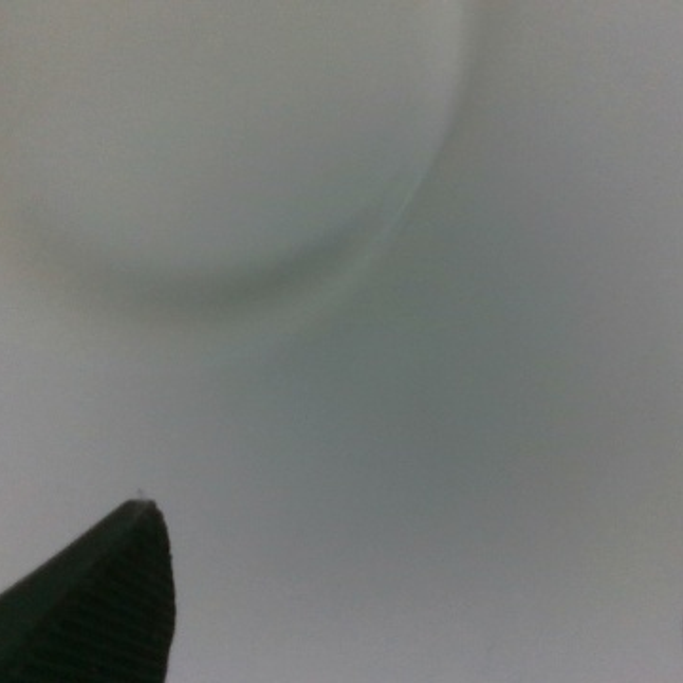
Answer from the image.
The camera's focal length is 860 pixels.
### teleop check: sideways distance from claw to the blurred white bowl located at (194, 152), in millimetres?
70 millimetres to the left

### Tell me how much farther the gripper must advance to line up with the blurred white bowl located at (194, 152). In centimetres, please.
19.2 centimetres

